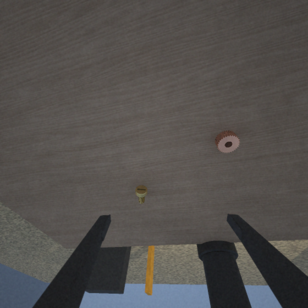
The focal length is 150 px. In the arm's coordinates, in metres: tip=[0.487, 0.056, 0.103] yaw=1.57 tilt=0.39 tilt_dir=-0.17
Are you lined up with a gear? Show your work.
Gear: at (225, 138)
Where the gripper would land: (167, 131)
Gap right in the image ≈ 0.065 m
Gap up in the image ≈ 0.000 m
Image right, in the arm's axes = (cos(yaw), sin(yaw)) = (cos(1.57), sin(1.57)) = (0.001, 1.000)
Image up, in the arm's axes = (-sin(yaw), cos(yaw)) = (-1.000, 0.001)
Move = gap right × image right + gap up × image up = 0.065 × (0.001, 1.000) + 0.000 × (-1.000, 0.001) = (0.000, 0.065) m
Goal = tip + move = (0.487, 0.056) + (0.000, 0.065) = (0.487, 0.121) m
Distance to move = √(0.000² + 0.065²) = 0.065 m
Lined up (within 0.02 m)? 0.065 ≥ 0.02, so no
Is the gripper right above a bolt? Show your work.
Bolt: at (141, 193)
Where the gripper would land: (167, 131)
Gap right in the image ≈ -0.033 m
Gap up in the image ≈ -0.098 m
Image right, in the arm's axes = (cos(yaw), sin(yaw)) = (cos(1.57), sin(1.57)) = (0.001, 1.000)
Image up, in the arm's axes = (-sin(yaw), cos(yaw)) = (-1.000, 0.001)
Move = gap right × image right + gap up × image up = -0.033 × (0.001, 1.000) + (-0.098) × (-1.000, 0.001) = (0.098, -0.033) m
Goal = tip + move = (0.487, 0.056) + (0.098, -0.033) = (0.585, 0.023) m
Distance to move = √(0.098² + (-0.033)²) = 0.103 m
Lined up (within 0.02 m)? 0.103 ≥ 0.02, so no
